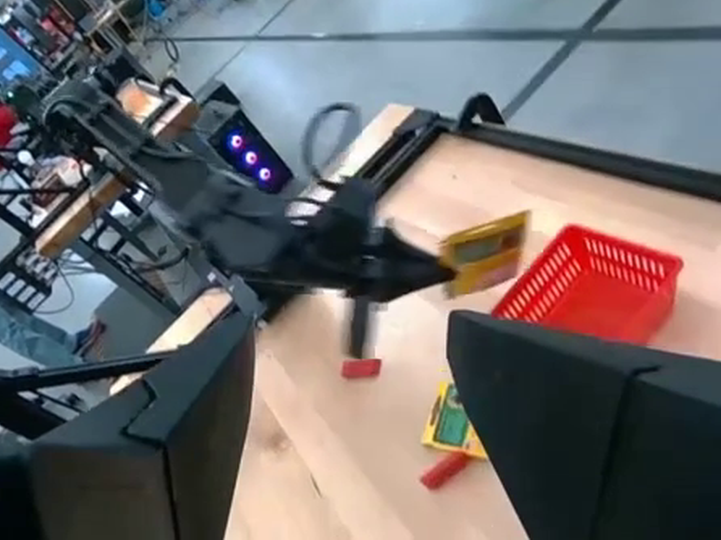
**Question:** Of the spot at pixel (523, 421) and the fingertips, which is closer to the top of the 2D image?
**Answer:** the fingertips

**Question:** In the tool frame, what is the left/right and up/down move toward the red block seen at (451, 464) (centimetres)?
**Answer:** right: 12.1, down: 30.1

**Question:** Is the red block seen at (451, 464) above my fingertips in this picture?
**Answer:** no

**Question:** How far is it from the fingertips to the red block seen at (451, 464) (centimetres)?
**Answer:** 43.1

